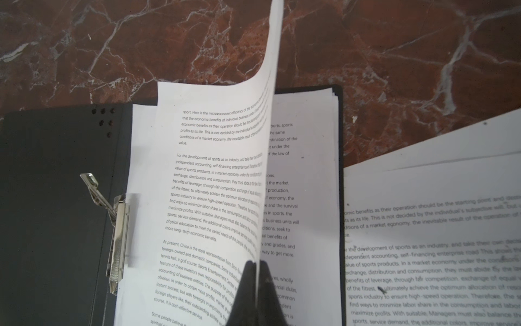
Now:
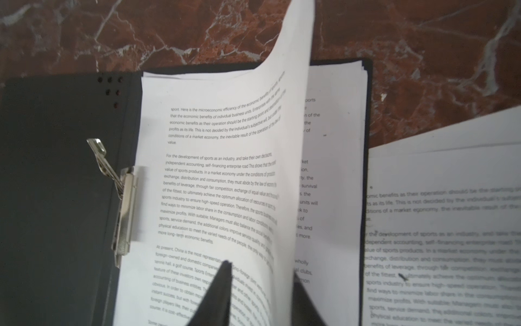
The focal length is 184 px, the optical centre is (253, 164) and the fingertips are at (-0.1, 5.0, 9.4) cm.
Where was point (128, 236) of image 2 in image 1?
[121, 262]
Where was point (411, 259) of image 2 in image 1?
[388, 272]
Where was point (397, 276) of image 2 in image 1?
[376, 289]
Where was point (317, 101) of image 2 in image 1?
[294, 126]
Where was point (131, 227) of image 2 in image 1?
[125, 252]
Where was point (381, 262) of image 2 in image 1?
[361, 276]
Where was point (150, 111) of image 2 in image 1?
[141, 138]
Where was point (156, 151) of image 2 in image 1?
[148, 177]
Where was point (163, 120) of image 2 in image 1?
[153, 144]
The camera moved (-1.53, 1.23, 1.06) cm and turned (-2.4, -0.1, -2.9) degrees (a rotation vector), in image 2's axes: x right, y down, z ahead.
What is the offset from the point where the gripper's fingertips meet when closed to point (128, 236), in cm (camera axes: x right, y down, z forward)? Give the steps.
Match in image 1: (121, 262)
Lens distortion: small, but non-square pixels can throw off triangulation
Depth ≈ 17.0 cm
Right of the camera ≈ -11.6 cm
Down from the camera ≈ 6.2 cm
From the fingertips = (right, down, depth) - fingertips = (-11.6, 6.2, 17.0) - (-0.1, 5.0, 9.4) = (-11.5, 1.2, 7.6) cm
Between the fingers? no
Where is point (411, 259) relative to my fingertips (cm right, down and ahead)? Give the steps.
Match in image 1: (388, 272)
Lens distortion: small
With the camera's turn undone = (388, 272) rotated by (2.4, 0.1, 2.9) degrees = (380, 268)
Shift in x = 380 - 411 = -31 px
Pixels from centre = 380 - 253 = 127 px
Depth = (focal length × move right - pixels from centre × move ahead) / shift = (184 × (-1.53) - 127 × 1.06) / (-31) = (-281.52 - 134.62) / (-31) = -416.14 / (-31) = 13.4 cm
Right of the camera ≈ 11.5 cm
Down from the camera ≈ 6.6 cm
From the fingertips = (right, down, depth) - fingertips = (11.5, 6.6, 13.4) - (-0.1, 5.0, 9.4) = (11.6, 1.6, 4.0) cm
Between the fingers? no
